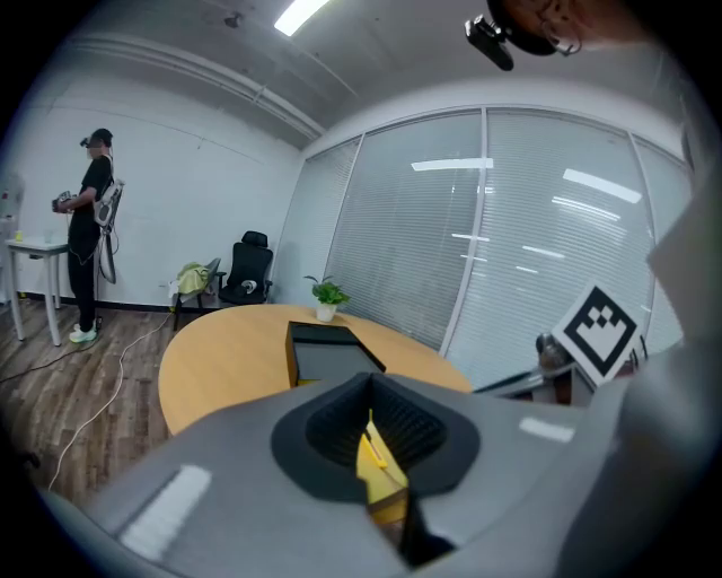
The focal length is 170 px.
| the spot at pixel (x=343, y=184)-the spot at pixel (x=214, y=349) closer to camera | The spot at pixel (x=214, y=349) |
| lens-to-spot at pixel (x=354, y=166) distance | 1.37 m |
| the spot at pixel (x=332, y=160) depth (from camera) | 1.60 m |
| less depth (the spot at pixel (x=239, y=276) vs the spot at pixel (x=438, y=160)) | The spot at pixel (x=438, y=160) |
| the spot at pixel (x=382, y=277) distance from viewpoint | 1.10 m |
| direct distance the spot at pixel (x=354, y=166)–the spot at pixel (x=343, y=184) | 0.20 m |
